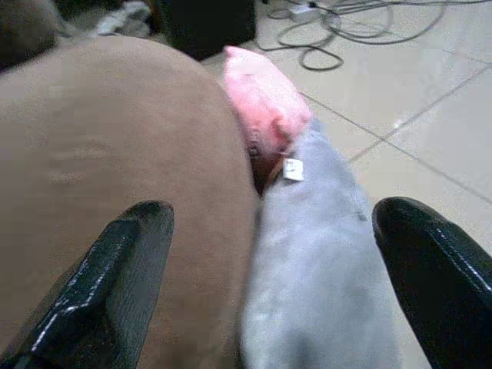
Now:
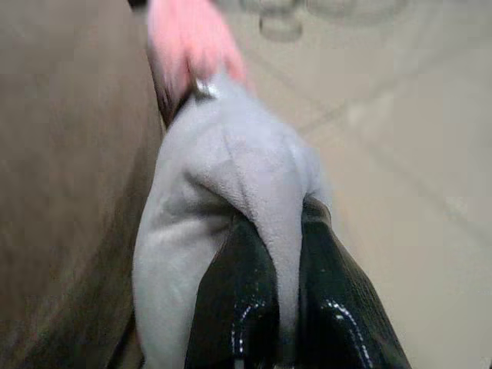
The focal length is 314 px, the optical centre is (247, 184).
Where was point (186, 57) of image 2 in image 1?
[274, 123]
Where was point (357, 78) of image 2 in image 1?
[401, 101]
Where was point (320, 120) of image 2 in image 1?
[371, 146]
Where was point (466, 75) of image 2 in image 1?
out of view
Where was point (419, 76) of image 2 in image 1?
[466, 92]
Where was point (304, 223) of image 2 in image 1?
on the gripper
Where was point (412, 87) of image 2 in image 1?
[460, 103]
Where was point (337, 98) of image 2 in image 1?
[385, 123]
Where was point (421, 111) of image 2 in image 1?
[473, 126]
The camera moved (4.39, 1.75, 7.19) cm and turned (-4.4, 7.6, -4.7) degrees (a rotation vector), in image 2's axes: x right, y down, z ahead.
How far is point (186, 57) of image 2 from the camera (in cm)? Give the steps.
Same point in image 1: (274, 123)
Lens distortion: small
Without the rotation = (274, 123) rotated by (4.4, -7.6, 4.7) degrees = (238, 99)
Parallax in x = 238 − 186 = 52 px
Pixels from centre = 238 − 247 = -9 px
Depth = (focal length × move right − pixels from centre × move ahead) ÷ parallax = (314 × 4.39 − (-9) × 7.19) ÷ 52 = (1378.46 − (-64.71)) ÷ 52 = 1443.17 ÷ 52 = 27.8 cm
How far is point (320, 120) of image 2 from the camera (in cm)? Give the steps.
Same point in image 1: (371, 146)
Lens distortion: small
Without the rotation = (371, 146) rotated by (4.4, -7.6, 4.7) degrees = (330, 132)
Parallax in y = 132 − 120 = 12 px
Pixels from centre = 132 − 184 = -52 px
Depth = (focal length × move down − pixels from centre × move ahead) ÷ parallax = (314 × 1.75 − (-52) × 7.19) ÷ 12 = (549.5 − (-373.88)) ÷ 12 = 923.38 ÷ 12 = 76.9 cm
